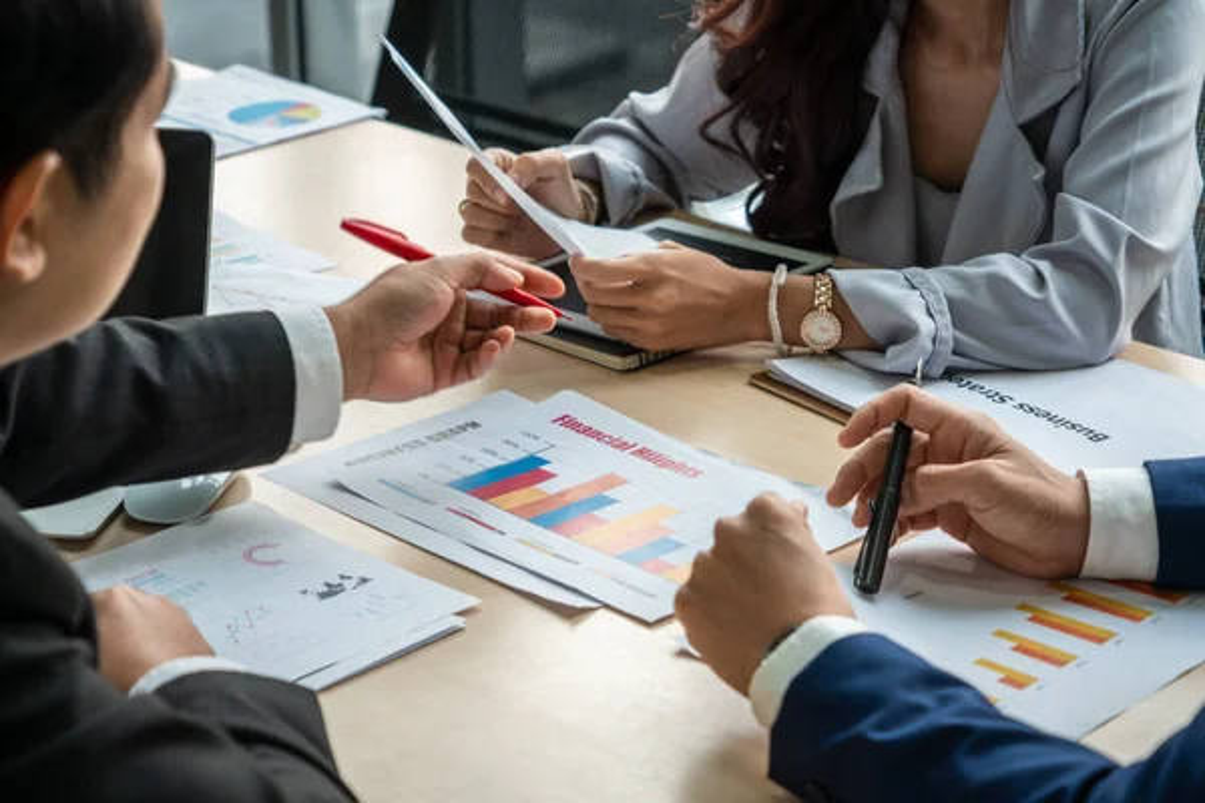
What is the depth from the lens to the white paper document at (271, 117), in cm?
348.8
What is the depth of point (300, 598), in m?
2.43
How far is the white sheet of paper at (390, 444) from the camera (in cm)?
257.4
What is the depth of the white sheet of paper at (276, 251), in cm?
305.2
